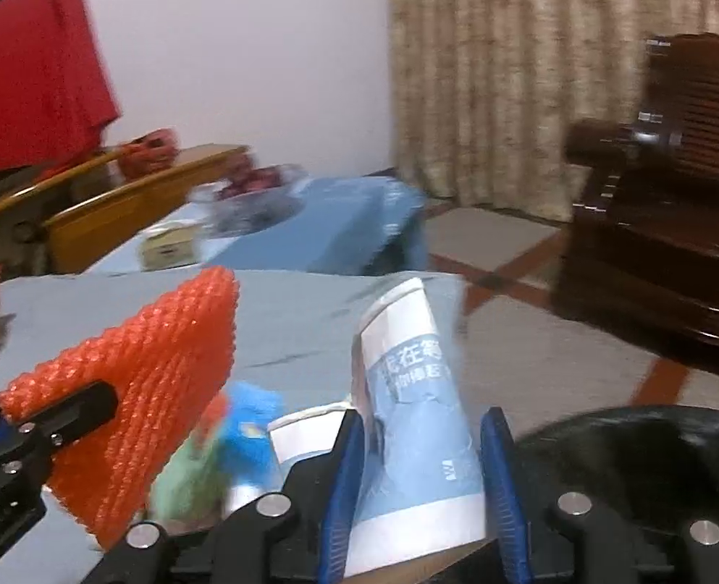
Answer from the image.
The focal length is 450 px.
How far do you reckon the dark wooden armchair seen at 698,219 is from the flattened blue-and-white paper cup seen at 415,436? 146.4 cm
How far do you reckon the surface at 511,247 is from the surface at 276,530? 193.5 cm
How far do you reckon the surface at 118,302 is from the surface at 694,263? 131.1 cm
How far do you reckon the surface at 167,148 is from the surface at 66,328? 103.6 cm
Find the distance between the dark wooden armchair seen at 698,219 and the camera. 109.5 cm
